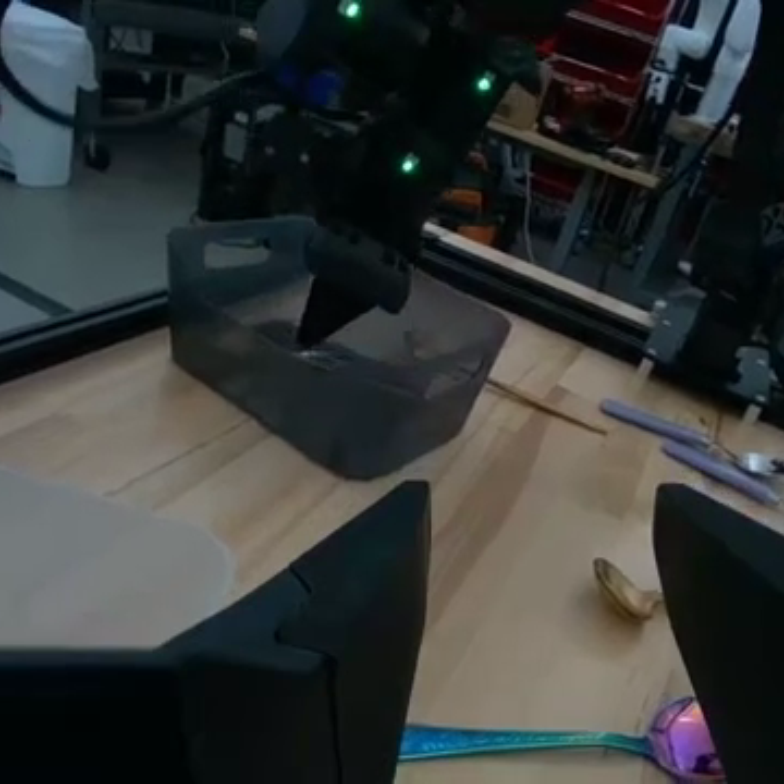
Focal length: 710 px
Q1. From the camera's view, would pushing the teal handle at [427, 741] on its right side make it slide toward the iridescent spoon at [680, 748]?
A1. No

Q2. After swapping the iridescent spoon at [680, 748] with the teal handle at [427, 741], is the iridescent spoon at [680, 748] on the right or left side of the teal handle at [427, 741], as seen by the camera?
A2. Left

